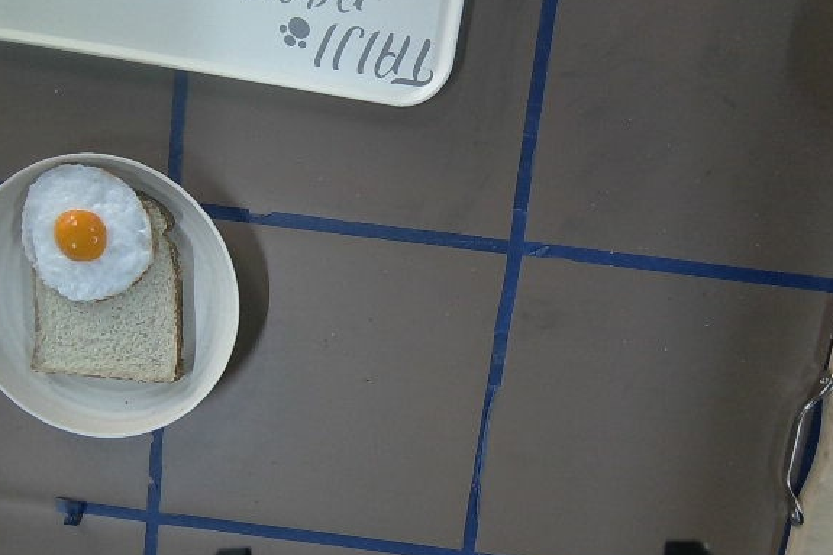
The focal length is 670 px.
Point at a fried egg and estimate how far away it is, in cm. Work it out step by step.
Location: (87, 242)
Endpoints: (87, 167), (87, 300)
Size in the image = 300 − 167 = 133 px
Actual size ≈ 9.1 cm
Distance from the camera = focal length × actual size ÷ size in the image = 670 × 9.1 ÷ 133 = 45.8 cm
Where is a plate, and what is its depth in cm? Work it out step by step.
Location: (87, 406)
Endpoints: (98, 154), (98, 436)
Size in the image = 436 − 154 = 282 px
Actual size ≈ 20.4 cm
Distance from the camera = focal length × actual size ÷ size in the image = 670 × 20.4 ÷ 282 = 48.5 cm
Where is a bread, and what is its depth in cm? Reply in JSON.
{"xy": [122, 336], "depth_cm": 48.0}
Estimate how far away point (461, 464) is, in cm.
50.5
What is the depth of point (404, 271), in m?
0.482
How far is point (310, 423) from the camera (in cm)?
50.5
